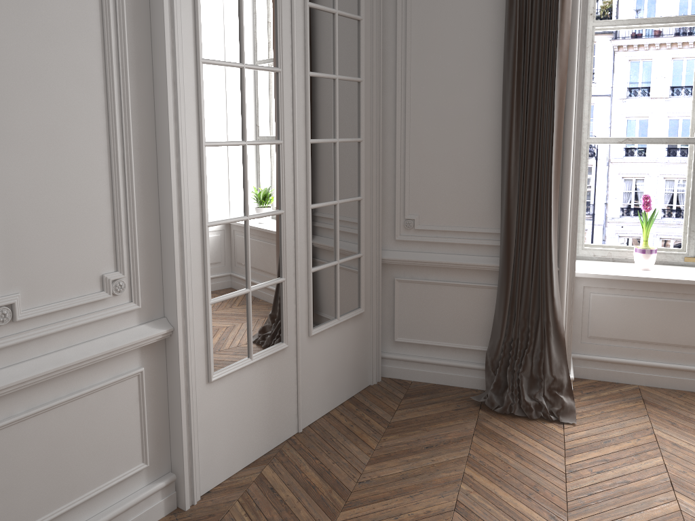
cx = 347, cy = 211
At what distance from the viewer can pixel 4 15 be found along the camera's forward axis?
5.99ft

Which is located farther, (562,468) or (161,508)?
(562,468)

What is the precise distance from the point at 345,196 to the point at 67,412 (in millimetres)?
1756

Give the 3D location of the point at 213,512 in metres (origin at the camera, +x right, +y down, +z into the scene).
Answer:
(-0.55, 1.24, 2.47)

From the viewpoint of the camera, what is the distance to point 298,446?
2.98 meters

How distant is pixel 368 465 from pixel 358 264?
1113 mm

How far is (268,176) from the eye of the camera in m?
2.79

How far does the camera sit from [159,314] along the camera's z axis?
239cm

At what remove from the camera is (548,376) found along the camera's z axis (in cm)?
336

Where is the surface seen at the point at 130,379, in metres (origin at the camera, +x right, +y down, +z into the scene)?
(-0.83, 0.64, 2.29)

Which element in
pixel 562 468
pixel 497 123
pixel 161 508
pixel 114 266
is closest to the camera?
pixel 114 266

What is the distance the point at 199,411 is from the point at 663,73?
5.86 metres

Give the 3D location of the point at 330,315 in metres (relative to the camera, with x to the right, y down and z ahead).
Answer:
(-0.09, 0.57, 3.29)

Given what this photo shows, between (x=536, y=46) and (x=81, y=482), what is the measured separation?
2.92 meters

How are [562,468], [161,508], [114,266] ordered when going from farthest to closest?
1. [562,468]
2. [161,508]
3. [114,266]

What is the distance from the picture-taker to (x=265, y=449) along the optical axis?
2914mm

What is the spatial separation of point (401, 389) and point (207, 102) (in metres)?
2.13

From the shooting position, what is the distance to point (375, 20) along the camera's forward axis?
3.42m

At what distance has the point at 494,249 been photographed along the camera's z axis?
3.53 m

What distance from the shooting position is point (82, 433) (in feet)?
7.01

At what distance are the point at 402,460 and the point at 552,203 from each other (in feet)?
5.09

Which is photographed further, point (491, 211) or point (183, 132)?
point (491, 211)
